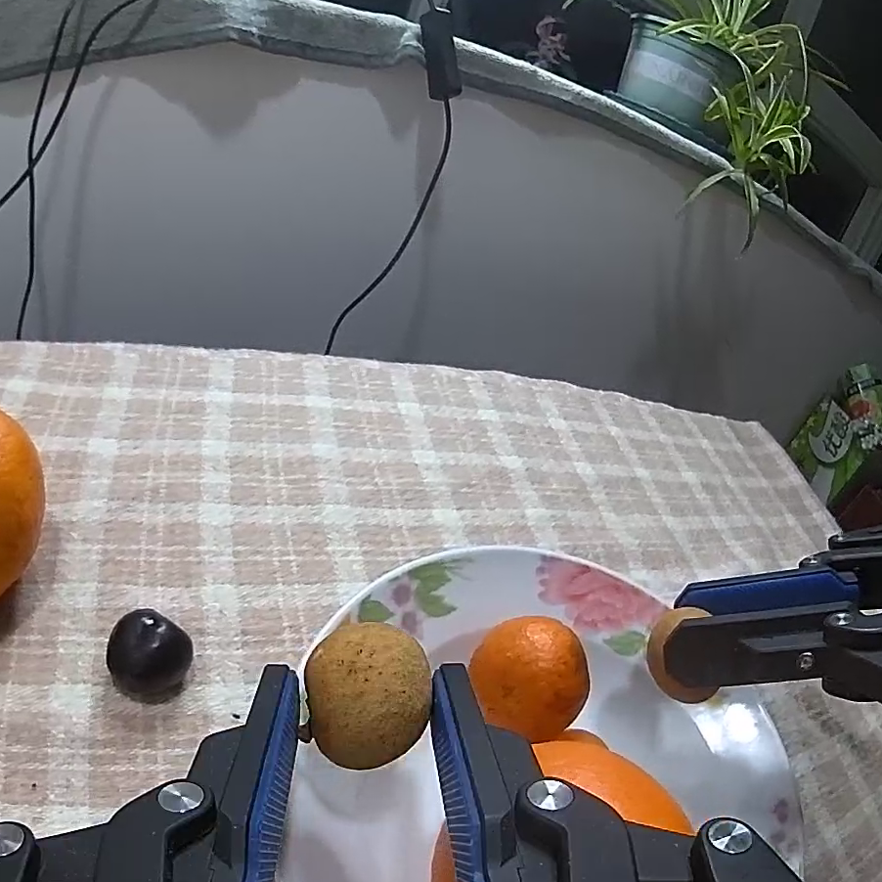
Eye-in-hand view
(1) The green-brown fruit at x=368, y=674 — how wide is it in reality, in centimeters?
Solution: 2.4 centimeters
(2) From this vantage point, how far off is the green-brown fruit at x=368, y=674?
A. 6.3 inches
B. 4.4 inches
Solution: B
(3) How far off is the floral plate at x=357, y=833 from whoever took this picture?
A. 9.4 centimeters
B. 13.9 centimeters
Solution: B
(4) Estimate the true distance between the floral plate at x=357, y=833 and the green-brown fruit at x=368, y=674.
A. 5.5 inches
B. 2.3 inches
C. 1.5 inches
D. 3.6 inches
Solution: B
